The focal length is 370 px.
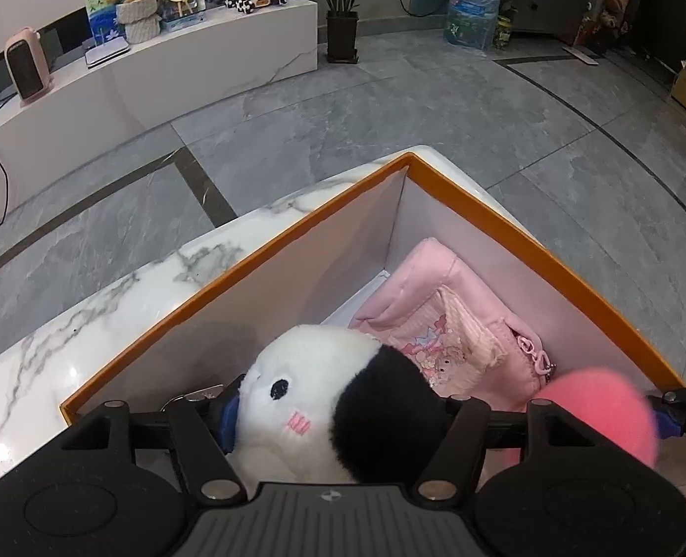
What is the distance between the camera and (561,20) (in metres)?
1.811

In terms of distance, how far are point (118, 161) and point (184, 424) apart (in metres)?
1.211

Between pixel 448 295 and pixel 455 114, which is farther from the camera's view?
pixel 455 114

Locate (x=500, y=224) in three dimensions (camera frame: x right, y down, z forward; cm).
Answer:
(8.1, -2.8, 17.7)

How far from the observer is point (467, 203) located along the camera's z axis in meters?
0.186

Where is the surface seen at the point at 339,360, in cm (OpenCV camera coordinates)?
(-0.1, 2.3, 10.1)

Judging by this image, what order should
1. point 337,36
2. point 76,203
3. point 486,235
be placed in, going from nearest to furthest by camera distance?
1. point 486,235
2. point 76,203
3. point 337,36

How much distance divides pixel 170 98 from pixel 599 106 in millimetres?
2041

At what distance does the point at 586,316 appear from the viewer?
164mm

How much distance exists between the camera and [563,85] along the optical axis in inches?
60.96

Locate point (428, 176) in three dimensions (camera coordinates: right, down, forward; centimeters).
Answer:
(4.7, -5.7, 19.5)

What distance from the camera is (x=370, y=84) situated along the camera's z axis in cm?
127.6

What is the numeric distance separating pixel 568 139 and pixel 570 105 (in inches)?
16.51

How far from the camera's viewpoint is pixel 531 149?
111.1 cm

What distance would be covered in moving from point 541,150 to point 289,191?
0.896m

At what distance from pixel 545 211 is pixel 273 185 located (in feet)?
2.493

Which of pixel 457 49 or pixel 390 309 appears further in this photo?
pixel 457 49

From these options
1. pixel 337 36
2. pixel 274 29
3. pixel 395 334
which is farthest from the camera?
pixel 337 36

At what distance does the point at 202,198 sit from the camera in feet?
2.935

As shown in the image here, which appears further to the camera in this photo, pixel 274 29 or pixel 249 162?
pixel 274 29

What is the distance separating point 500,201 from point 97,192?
1.167m

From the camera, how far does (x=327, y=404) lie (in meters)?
0.091

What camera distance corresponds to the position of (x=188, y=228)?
83.6 centimetres
